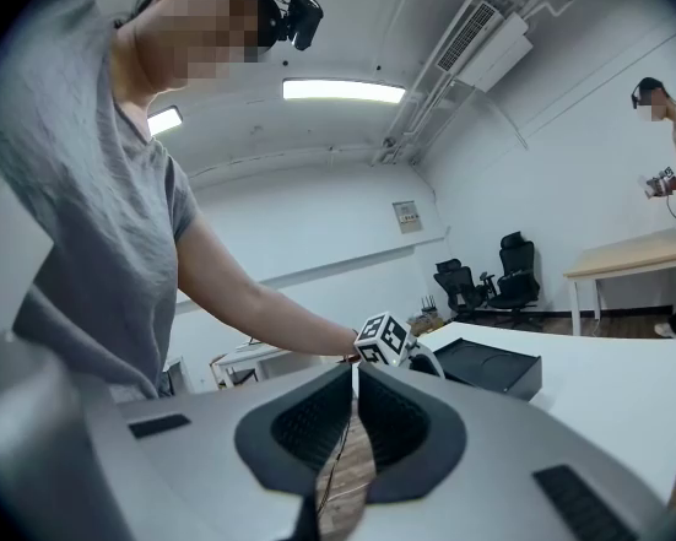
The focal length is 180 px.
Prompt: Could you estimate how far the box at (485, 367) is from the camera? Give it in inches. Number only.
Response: 11.8

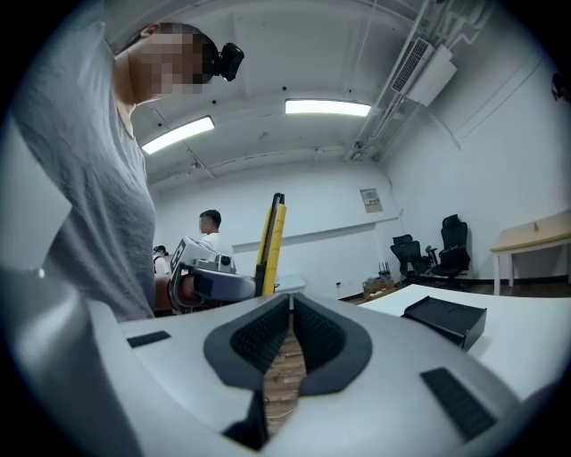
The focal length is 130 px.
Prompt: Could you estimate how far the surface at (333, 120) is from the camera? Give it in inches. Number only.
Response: 76.9

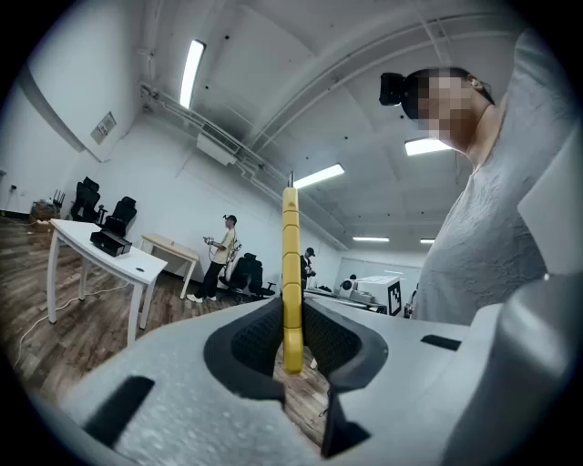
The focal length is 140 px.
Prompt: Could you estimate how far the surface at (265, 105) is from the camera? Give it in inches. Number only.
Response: 68.9

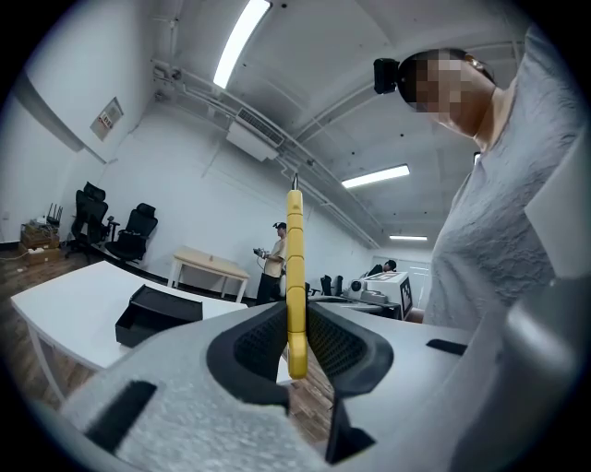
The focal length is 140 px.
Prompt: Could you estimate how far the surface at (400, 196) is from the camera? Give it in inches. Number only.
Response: 127.3

